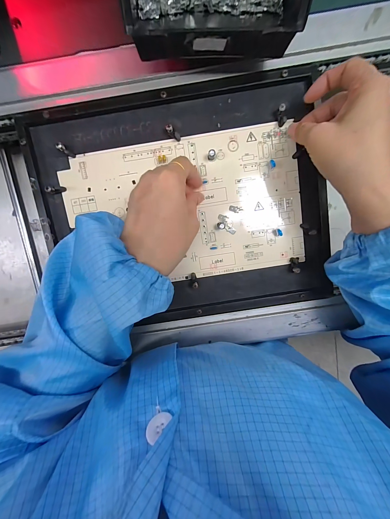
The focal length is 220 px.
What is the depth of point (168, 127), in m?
0.259
